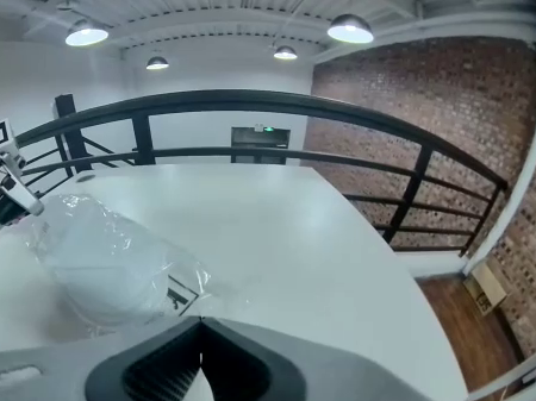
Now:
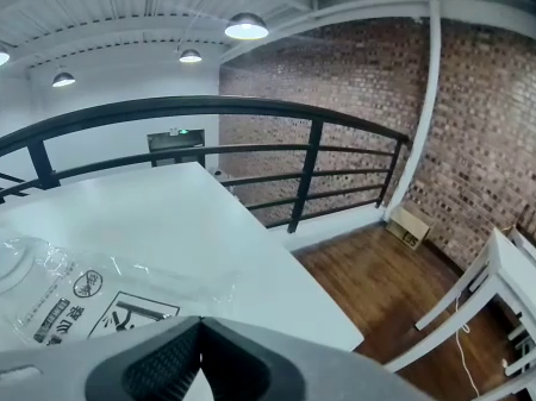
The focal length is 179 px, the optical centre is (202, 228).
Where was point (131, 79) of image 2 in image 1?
[223, 69]
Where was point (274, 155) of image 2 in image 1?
[363, 170]
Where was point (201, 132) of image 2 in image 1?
[287, 133]
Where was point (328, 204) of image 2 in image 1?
[410, 238]
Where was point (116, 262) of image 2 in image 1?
[260, 268]
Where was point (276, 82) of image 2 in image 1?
[376, 92]
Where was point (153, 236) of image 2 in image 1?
[295, 246]
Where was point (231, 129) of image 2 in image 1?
[319, 134]
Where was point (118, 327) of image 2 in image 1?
hidden
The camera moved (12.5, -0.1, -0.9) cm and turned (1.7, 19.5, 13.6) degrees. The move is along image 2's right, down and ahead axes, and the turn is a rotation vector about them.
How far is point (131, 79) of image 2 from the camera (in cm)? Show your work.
In image 1: (223, 69)
Lens distortion: too large to triangulate
Estimated depth ≈ 403.8 cm
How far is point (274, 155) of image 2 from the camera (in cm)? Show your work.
In image 1: (363, 170)
Lens distortion: too large to triangulate
Estimated depth ≈ 357.4 cm
